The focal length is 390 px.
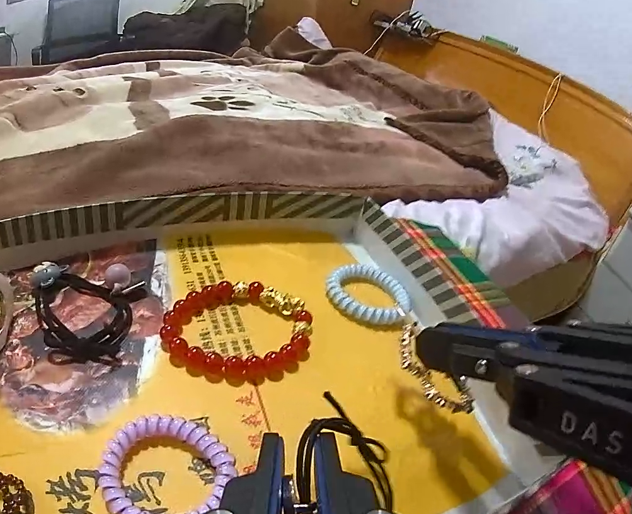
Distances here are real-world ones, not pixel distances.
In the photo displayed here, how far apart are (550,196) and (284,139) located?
639 millimetres

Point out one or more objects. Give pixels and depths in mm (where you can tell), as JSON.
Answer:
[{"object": "striped-rim tray", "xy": [205, 212], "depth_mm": 250}, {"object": "red bead bracelet", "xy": [237, 367]}, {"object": "black cord", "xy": [356, 448]}, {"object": "gold chain", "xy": [435, 391]}, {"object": "pale blue spiral tie", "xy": [338, 289]}, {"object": "purple spiral tie", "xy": [117, 483]}]

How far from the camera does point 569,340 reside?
5.39 inches

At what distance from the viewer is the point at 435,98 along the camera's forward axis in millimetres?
1153

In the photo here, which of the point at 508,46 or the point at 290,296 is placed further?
the point at 508,46

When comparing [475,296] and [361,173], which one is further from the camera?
[361,173]

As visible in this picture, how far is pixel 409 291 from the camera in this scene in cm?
25.1

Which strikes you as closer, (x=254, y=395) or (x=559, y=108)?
(x=254, y=395)

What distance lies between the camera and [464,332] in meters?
0.152

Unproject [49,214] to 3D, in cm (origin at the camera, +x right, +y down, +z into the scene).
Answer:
(-16.4, -3.6, 20.1)

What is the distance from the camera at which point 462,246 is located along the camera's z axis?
0.524 m

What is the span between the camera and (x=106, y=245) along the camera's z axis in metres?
0.228

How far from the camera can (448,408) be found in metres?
0.182

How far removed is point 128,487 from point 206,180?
369 millimetres

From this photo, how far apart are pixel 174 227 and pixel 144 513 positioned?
0.182 m

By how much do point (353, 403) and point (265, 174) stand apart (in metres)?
0.381

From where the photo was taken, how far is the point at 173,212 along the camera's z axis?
0.241 metres

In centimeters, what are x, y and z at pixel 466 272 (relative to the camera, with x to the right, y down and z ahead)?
(12.9, 0.9, 31.7)
